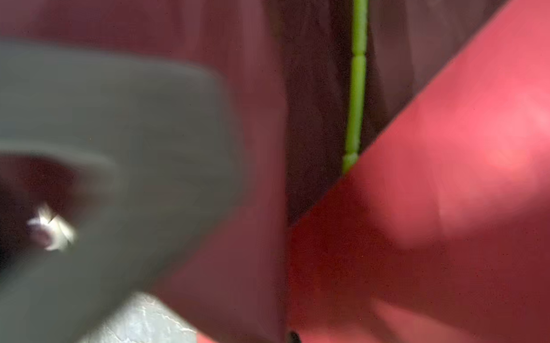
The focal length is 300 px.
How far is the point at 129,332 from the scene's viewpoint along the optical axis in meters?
0.26

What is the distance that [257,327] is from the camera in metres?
0.09

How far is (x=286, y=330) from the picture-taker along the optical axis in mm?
90

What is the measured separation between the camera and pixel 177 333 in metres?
0.21

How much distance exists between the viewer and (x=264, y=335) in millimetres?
86
